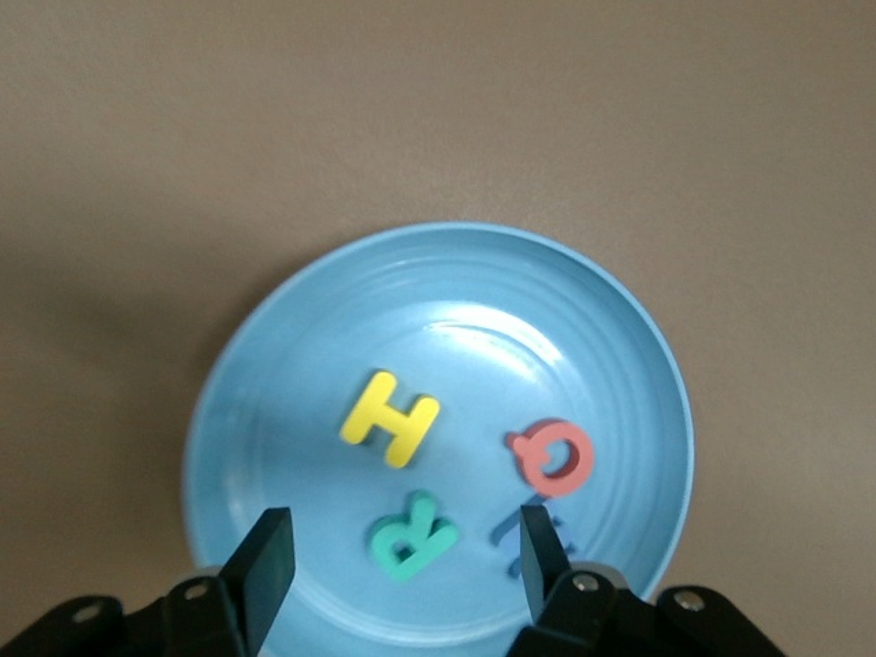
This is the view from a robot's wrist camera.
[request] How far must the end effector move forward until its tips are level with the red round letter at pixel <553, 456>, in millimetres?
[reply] approx. 62 mm
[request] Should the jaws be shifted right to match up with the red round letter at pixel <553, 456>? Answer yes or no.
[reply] yes
